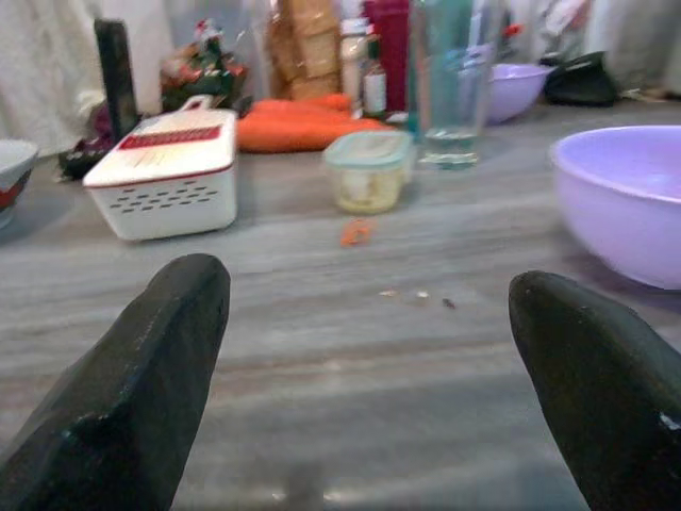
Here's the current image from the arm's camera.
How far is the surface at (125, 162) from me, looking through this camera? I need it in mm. approx. 308 millimeters
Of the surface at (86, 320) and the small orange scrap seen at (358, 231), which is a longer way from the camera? the small orange scrap seen at (358, 231)
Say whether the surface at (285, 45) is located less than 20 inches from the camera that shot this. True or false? false
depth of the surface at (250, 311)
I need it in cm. approx. 23.4 centimeters
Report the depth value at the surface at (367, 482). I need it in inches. approx. 5.8 inches
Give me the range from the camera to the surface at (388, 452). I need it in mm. approx. 155 millimeters
